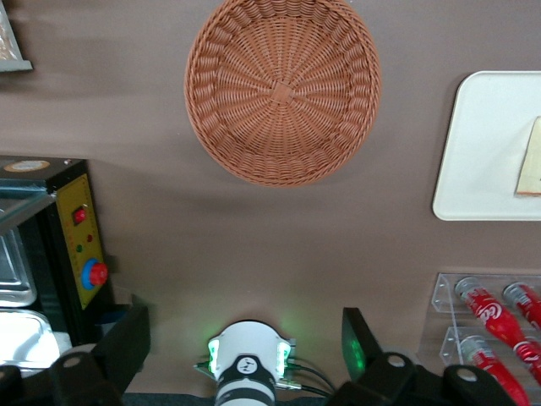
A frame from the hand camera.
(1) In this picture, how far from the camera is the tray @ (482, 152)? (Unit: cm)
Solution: 58.0 cm.
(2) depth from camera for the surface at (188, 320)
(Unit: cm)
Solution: 74.6 cm.
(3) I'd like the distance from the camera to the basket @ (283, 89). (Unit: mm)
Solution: 533 mm.
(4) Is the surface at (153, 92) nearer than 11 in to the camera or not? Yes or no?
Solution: No.
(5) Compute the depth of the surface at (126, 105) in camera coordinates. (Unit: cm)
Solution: 55.3 cm.
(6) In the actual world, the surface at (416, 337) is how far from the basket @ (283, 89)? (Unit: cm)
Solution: 63.5 cm.
